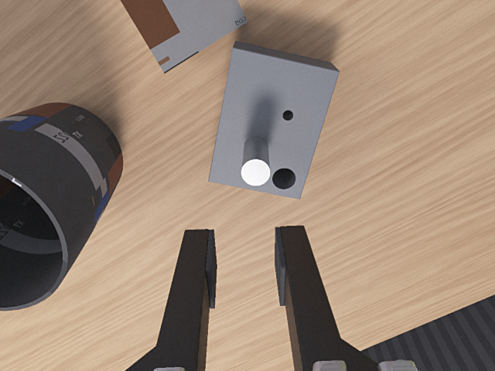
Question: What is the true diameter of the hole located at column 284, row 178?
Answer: 1.6 cm

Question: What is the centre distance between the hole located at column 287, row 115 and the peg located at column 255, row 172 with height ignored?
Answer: 2.9 cm

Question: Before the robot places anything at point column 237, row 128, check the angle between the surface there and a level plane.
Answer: 0 deg

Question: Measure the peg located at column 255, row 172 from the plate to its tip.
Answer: 3.9 cm

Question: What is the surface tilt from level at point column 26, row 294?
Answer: 89 deg

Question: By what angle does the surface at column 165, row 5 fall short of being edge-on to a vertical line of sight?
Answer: 48 deg

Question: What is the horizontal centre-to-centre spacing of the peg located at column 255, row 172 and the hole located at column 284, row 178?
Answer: 2.9 cm

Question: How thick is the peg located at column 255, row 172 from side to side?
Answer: 1.6 cm

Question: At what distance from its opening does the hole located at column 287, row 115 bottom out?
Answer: 1.2 cm

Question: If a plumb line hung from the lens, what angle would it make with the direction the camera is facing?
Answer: 27 deg

